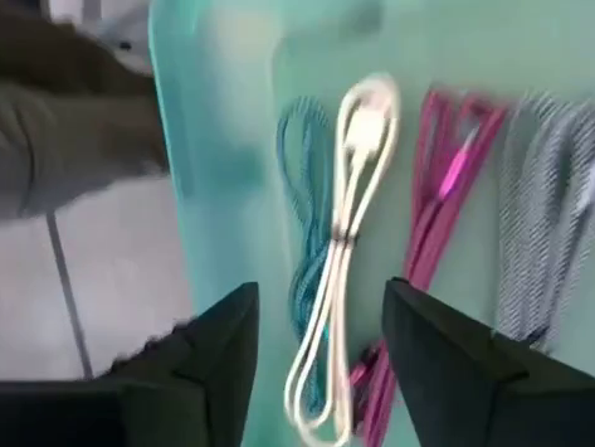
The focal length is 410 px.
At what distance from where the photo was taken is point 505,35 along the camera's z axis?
14.9 cm

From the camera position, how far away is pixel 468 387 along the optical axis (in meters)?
0.07

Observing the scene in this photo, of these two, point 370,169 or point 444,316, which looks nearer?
point 444,316

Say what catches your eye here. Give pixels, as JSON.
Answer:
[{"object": "teal cable", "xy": [297, 175]}, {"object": "white cable", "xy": [347, 237]}]

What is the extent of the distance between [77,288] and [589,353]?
5.328 ft

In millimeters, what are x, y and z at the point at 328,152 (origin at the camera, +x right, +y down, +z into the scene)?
(14, -33, 190)

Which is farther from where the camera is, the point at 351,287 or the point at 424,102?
the point at 351,287

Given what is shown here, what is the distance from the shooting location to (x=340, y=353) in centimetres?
19.4

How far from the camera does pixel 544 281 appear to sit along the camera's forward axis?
0.15 metres

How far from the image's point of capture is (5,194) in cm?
46.1

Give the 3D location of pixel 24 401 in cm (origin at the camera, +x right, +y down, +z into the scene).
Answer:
(-2.4, 1.5, 3.4)

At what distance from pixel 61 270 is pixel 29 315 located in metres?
0.38

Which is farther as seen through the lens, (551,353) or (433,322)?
(551,353)

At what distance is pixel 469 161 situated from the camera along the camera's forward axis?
15.8 centimetres

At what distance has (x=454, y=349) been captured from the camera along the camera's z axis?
0.07 m

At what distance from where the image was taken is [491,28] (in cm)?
15.0

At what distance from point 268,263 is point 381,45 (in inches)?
4.49

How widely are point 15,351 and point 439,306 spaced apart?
2.26m
